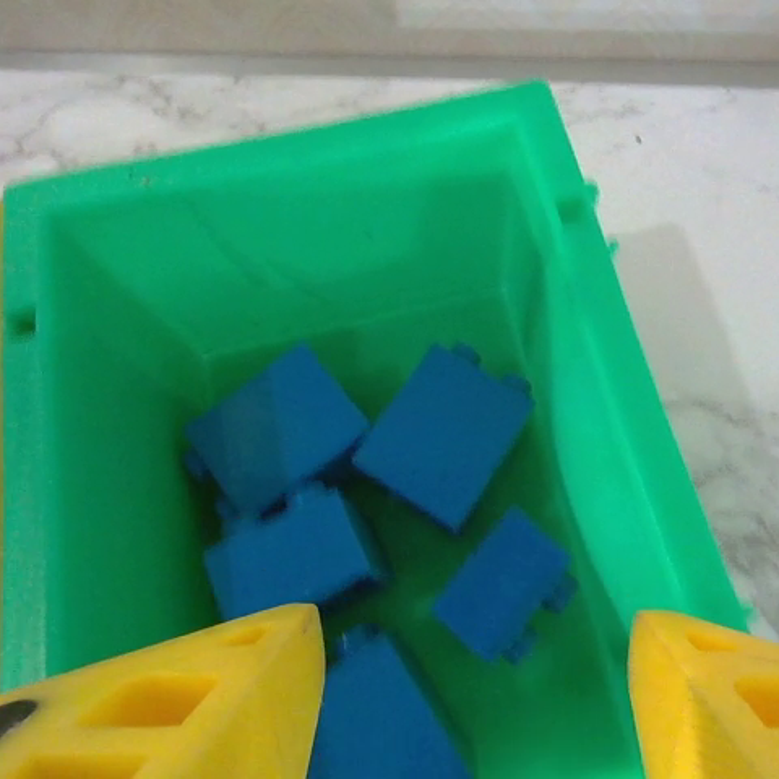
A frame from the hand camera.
Rotate the picture so its left edge becomes the top. Is the blue lego at 435,447 now above or below the small blue brick at 288,426?
Answer:
below
Looking from the camera, should the label 'the blue lego at 435,447 is on the left of the small blue brick at 288,426' be rejected?
Answer:
yes
